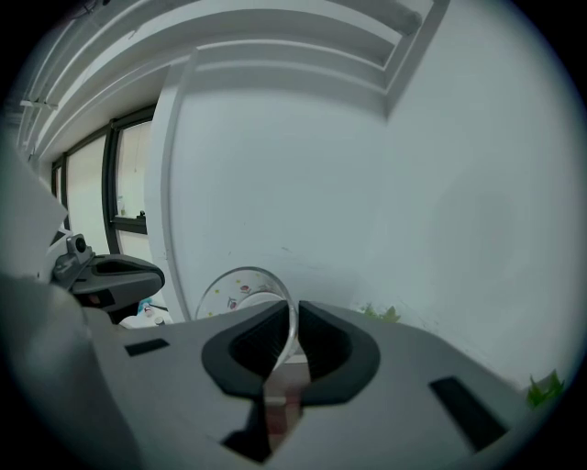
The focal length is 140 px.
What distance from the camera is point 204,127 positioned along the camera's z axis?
0.39 m

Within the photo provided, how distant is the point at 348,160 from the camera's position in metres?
0.48

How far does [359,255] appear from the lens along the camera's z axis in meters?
0.60

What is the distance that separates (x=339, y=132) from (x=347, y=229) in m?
0.39

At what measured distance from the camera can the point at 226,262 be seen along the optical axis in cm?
54.6

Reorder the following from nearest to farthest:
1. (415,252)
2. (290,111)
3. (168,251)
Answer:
(415,252) < (290,111) < (168,251)

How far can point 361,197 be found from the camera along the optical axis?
529mm

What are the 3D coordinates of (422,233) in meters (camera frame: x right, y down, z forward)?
(0.375, 0.001, 0.325)

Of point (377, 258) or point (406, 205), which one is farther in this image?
point (377, 258)

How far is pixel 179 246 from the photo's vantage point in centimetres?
50.1

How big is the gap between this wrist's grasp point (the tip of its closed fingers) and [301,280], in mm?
526

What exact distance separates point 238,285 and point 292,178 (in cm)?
44.2

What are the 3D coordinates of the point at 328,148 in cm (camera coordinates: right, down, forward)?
(12.3, -31.9, 46.4)

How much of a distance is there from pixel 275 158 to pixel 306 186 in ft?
0.51

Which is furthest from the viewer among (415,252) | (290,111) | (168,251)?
(168,251)

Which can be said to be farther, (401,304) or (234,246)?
(234,246)

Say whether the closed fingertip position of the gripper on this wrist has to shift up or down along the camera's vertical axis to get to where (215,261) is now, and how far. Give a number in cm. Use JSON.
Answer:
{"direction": "down", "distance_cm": 6.8}

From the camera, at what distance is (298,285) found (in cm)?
61.1

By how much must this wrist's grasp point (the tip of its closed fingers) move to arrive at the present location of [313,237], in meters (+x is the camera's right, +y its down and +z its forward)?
(0.077, -0.036, 0.450)

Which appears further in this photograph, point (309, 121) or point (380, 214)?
point (380, 214)

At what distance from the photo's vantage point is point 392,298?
1.367 feet

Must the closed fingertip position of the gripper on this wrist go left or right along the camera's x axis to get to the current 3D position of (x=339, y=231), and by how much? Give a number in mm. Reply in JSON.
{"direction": "right", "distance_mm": 190}

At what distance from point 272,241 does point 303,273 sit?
0.20m

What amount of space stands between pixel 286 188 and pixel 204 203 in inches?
12.83

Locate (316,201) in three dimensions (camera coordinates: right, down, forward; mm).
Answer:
(80, -121, 517)

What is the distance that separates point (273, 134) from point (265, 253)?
45.9cm

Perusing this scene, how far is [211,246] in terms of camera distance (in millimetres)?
521
